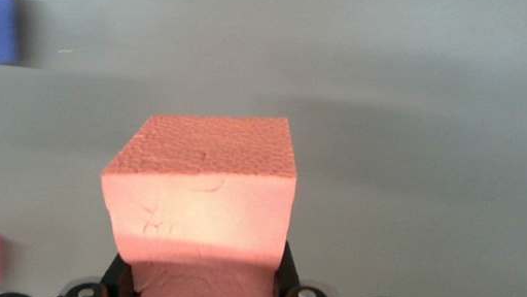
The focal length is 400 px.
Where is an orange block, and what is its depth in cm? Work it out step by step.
Pixel: (200, 188)
Edges: (112, 225), (287, 229)
Size in the image = sqrt((287 - 112)^2 + (229 - 225)^2) = 175 px
Physical size ≈ 5.6 cm
Distance from the camera = focal length * physical size / size in the image = 400 * 5.6 / 175 = 12.8 cm
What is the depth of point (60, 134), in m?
0.377
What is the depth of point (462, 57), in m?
0.344
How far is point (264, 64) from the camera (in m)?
0.353
